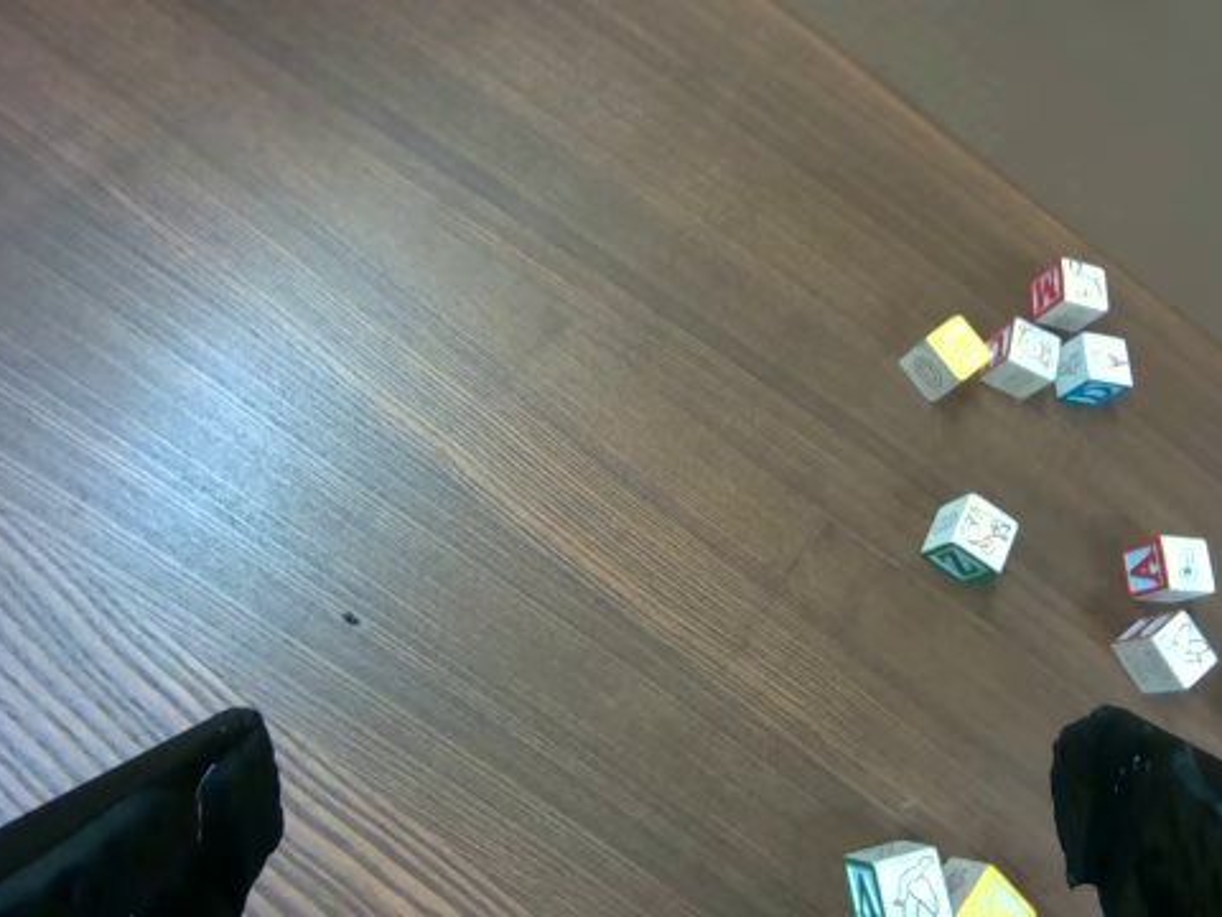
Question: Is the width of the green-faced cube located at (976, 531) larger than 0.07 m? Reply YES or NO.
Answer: NO.

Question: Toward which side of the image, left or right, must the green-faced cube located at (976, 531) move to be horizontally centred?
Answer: Left.

